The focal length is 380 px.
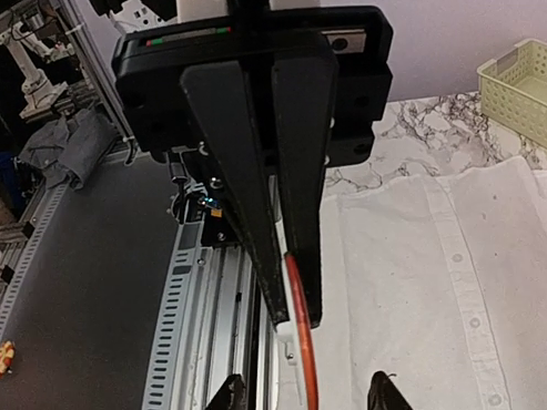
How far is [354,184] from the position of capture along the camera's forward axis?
1.739 ft

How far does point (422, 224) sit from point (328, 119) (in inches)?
15.12

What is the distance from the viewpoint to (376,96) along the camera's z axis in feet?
0.452

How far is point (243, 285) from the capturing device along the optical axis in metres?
0.484

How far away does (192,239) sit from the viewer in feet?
1.843

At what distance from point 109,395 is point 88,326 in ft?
0.398

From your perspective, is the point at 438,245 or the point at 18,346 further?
the point at 18,346

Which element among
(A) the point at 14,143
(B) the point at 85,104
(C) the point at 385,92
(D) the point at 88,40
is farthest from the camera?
(A) the point at 14,143

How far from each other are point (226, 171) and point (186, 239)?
0.483 meters

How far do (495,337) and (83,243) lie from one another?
64.5 centimetres

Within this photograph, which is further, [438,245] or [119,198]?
[119,198]

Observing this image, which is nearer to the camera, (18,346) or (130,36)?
(130,36)

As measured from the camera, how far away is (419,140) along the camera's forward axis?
0.560 metres

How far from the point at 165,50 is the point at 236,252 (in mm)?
428

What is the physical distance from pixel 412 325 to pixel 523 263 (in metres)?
0.156

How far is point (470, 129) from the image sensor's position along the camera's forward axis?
0.548 metres

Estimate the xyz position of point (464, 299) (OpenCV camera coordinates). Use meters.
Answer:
(0.206, 0.105, 0.368)

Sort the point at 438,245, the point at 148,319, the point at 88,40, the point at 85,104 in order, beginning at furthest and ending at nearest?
1. the point at 85,104
2. the point at 88,40
3. the point at 148,319
4. the point at 438,245

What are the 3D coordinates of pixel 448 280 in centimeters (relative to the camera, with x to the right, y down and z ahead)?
(19.6, 8.7, 38.8)

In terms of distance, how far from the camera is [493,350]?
1.044 feet

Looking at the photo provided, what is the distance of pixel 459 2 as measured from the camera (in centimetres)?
53.5

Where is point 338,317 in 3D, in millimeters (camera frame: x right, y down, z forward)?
(70, 123, 397)

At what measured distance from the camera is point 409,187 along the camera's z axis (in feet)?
1.576
